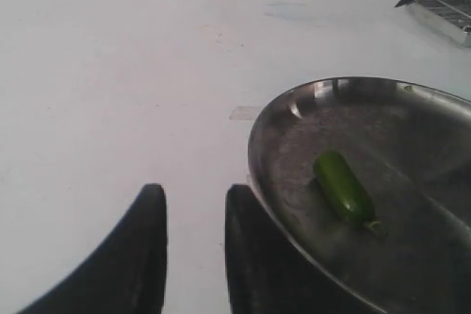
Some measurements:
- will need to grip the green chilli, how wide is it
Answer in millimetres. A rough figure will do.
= 26
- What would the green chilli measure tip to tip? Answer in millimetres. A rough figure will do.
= 62
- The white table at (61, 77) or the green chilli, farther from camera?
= white table
